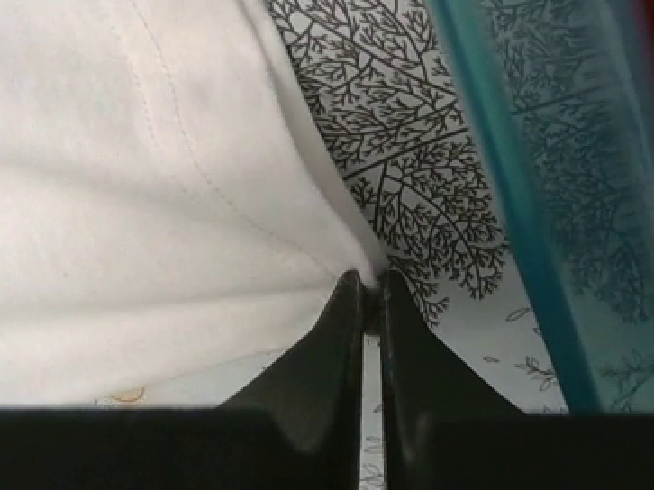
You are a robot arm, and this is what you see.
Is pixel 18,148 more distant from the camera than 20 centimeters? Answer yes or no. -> no
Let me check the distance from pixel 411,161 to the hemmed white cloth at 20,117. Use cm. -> 8.0 centimeters
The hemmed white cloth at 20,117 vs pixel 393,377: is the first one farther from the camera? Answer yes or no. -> yes
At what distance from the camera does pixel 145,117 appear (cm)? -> 14.2 centimeters
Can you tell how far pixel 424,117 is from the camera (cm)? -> 14.0 centimeters
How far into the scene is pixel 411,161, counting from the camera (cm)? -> 14.5 centimeters
